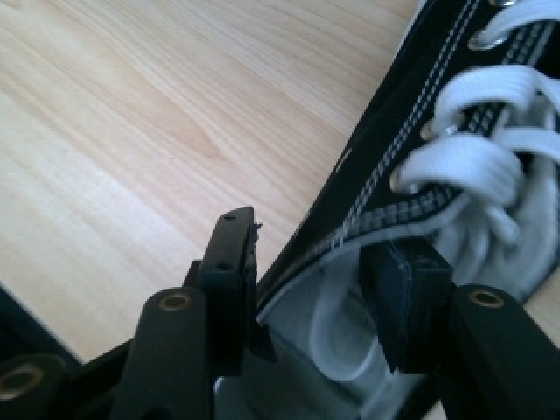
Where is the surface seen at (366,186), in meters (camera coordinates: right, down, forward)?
(0.025, -0.007, 0.109)

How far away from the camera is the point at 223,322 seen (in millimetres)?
73

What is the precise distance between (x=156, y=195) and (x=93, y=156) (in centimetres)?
4.0

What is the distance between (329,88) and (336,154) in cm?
2.9

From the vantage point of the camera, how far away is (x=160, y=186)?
0.582ft

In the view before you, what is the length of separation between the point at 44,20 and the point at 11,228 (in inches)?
4.33

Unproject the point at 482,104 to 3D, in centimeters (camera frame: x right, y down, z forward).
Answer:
(5.3, -2.8, 9.9)

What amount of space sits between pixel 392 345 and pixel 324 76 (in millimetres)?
120

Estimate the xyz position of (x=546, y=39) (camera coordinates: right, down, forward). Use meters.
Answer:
(0.066, -0.042, 0.094)

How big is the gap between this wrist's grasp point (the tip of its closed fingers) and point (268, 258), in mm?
55

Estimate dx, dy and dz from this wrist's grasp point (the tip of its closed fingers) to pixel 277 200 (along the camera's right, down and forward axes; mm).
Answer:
(-9, -11, 52)

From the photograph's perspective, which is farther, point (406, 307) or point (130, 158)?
point (130, 158)

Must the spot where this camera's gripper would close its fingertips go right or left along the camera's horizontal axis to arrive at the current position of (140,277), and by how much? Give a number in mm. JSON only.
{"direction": "left", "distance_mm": 73}

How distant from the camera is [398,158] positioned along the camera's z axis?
107 mm

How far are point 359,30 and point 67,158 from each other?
0.498 feet

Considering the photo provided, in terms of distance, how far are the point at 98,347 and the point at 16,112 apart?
12.9cm

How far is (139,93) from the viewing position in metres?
0.182

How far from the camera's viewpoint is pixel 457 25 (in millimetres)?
101

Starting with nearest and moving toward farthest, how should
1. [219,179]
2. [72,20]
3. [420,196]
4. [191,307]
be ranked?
[191,307]
[420,196]
[219,179]
[72,20]

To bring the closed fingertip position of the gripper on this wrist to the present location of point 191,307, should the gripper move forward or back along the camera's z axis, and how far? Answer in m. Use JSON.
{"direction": "back", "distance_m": 0.046}

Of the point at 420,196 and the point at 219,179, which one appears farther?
the point at 219,179

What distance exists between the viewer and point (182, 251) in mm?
173

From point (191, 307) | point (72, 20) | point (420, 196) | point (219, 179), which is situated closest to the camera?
point (191, 307)

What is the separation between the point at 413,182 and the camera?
0.103 meters

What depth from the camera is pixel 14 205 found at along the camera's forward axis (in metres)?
0.196

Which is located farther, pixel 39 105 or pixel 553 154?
pixel 39 105

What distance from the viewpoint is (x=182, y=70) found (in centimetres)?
17.7
